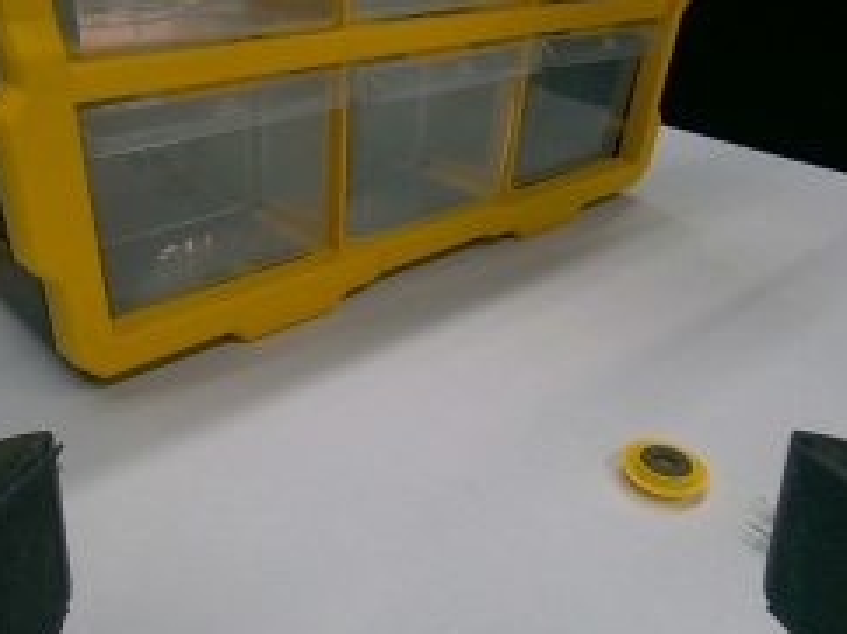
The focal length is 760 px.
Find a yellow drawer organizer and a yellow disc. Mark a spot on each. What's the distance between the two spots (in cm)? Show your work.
Yellow drawer organizer: pixel (204, 155), depth ~ 29.4 cm
Yellow disc: pixel (663, 467), depth ~ 26.5 cm
Offset across the image ~ 20.3 cm
Depth offset = 29.4 - 26.5 = 2.9 cm
Total distance = sqrt(offset across the image**2 + depth offset**2) = sqrt(20.3**2 + 2.9**2) = 20.5 cm
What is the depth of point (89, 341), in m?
0.282
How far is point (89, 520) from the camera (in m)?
0.246
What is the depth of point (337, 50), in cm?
30.1
